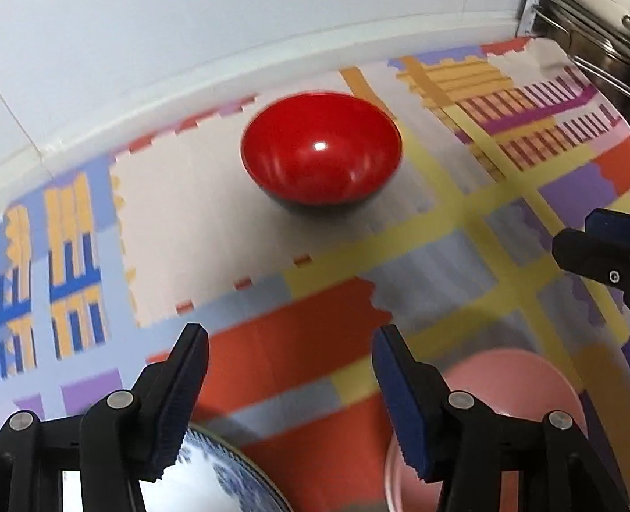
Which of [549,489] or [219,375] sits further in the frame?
[219,375]

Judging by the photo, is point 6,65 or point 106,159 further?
point 106,159

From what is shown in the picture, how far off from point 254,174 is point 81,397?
22.7 cm

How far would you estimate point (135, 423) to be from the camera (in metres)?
0.07

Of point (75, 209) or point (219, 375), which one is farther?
point (75, 209)

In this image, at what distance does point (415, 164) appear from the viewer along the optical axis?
13.00 inches

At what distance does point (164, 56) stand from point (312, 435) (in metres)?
0.36

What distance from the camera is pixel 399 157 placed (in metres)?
0.25

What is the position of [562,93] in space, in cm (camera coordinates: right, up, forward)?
(37.9, 23.6, 40.5)

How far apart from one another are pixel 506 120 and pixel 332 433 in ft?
1.26

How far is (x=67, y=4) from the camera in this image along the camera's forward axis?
0.648 feet

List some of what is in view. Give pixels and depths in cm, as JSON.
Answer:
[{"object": "red bowl", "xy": [321, 148], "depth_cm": 30.7}, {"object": "patterned mat", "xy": [440, 253], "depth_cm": 28.5}, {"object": "blue-and-white plate", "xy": [237, 503], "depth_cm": 17.8}]

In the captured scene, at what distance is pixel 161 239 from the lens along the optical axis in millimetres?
294

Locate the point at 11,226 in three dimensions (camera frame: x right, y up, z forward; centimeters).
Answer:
(-34.1, 2.9, 29.6)

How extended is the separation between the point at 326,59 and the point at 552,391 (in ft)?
1.29

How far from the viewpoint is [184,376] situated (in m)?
0.09

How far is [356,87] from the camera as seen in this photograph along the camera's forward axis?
378 mm

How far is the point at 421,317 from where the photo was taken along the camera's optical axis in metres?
0.26
